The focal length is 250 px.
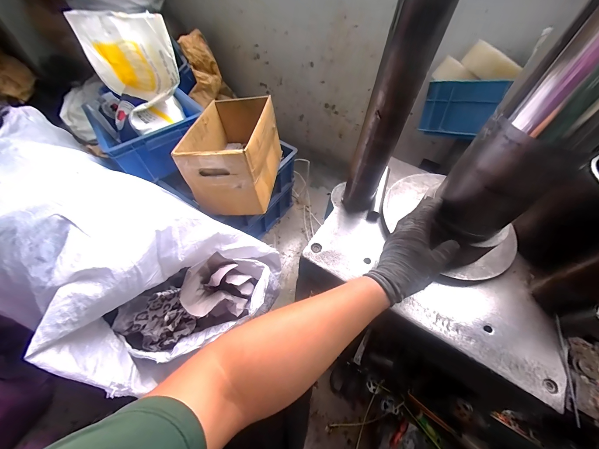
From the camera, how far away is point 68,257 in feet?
1.376

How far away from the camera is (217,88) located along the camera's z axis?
3.490 feet

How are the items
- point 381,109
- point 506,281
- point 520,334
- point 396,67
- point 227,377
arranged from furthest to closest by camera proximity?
point 506,281 → point 520,334 → point 381,109 → point 396,67 → point 227,377

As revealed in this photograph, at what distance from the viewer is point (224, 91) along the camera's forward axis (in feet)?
3.771

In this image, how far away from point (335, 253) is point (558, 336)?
394 millimetres

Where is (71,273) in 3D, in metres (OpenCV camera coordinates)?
(-0.364, 0.078, 0.406)

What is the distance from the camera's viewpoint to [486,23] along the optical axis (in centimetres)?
81.0

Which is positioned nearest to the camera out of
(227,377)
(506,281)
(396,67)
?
(227,377)

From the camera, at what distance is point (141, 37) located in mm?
661

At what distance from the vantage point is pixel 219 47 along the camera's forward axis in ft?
3.915

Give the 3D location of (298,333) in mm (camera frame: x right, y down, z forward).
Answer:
(-1, 134, 312)

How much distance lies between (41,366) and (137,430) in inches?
11.62

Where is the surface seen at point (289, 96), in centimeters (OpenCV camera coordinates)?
(-4.5, -59.3, 117.5)

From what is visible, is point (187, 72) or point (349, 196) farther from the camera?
point (187, 72)

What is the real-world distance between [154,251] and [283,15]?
995 mm

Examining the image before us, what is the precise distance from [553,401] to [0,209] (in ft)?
3.409

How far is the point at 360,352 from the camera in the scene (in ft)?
2.471

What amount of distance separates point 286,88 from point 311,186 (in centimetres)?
45.9

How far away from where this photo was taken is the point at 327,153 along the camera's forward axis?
1323mm

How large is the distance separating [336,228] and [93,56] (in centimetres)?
82.0

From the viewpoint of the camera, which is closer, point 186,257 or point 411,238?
point 411,238

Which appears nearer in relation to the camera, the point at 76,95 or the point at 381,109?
the point at 381,109

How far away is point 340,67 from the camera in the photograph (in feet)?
3.277
